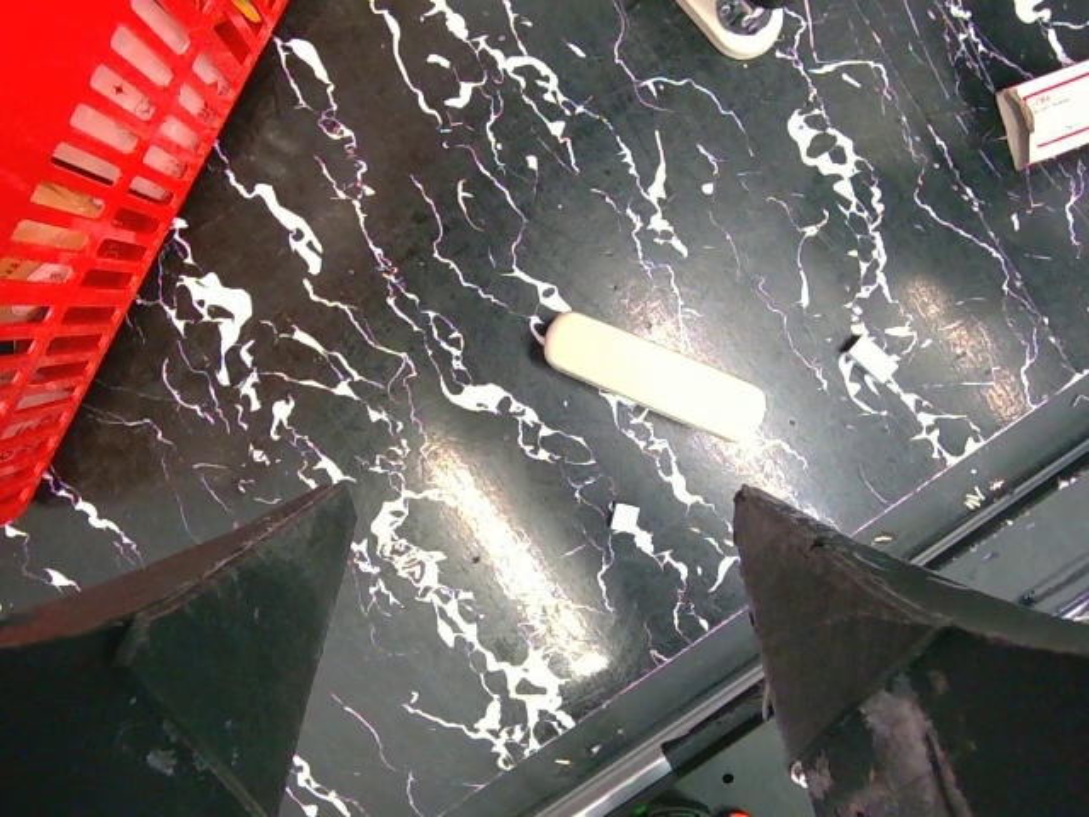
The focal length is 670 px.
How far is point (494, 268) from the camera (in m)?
0.339
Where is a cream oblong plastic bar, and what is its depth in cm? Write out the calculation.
Pixel: (678, 387)
Opposite edges: (546, 332), (760, 421)
Span in the image = sqrt((760 - 546)^2 + (421 - 332)^2) = 232 px
Physical span ≈ 10.4 cm
Distance = focal length * physical span / span in the image = 670 * 10.4 / 232 = 30.0 cm
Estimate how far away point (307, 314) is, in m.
0.338
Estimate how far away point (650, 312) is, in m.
0.343
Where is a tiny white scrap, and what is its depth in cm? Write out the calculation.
Pixel: (863, 349)
Opposite edges: (853, 342), (892, 375)
Span in the image = sqrt((892 - 853)^2 + (375 - 342)^2) = 51 px
Physical span ≈ 2.8 cm
Distance = focal length * physical span / span in the image = 670 * 2.8 / 51 = 36.8 cm
